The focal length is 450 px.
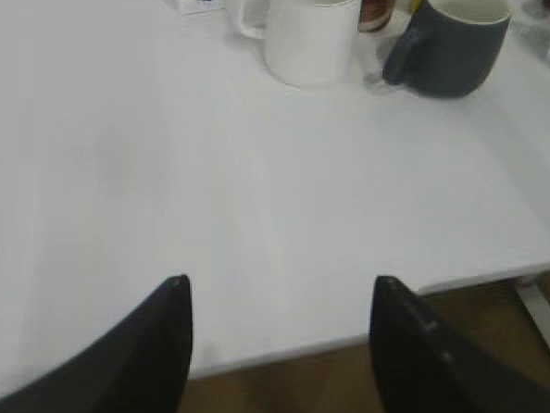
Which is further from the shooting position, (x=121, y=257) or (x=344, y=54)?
(x=344, y=54)

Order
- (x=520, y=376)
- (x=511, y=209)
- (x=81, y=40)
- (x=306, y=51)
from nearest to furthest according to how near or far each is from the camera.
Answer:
1. (x=520, y=376)
2. (x=511, y=209)
3. (x=306, y=51)
4. (x=81, y=40)

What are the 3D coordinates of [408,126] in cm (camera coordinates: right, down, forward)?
(12.4, -7.4, 42.1)

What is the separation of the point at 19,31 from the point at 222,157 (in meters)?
0.281

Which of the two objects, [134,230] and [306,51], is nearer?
[134,230]

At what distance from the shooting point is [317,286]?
0.318m

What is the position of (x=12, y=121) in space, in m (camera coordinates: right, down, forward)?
(-0.229, -0.074, 0.396)

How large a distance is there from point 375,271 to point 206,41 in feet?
1.012

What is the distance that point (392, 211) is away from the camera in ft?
1.184

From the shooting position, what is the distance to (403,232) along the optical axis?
0.350m

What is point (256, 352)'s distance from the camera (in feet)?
0.951

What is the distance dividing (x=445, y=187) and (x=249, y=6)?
10.55 inches

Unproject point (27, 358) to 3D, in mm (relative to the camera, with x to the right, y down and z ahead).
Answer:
(-149, 92, 280)

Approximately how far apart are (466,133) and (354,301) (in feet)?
0.681

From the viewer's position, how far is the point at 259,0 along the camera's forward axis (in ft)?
1.507

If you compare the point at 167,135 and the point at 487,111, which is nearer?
the point at 167,135

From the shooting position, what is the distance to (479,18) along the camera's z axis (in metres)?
0.437

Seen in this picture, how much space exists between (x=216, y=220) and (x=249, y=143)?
8.7cm

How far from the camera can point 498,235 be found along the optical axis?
353 millimetres

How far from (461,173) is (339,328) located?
181 mm

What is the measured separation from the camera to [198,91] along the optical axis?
1.425ft

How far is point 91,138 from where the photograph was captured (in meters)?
0.390

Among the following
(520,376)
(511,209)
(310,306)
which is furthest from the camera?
(511,209)
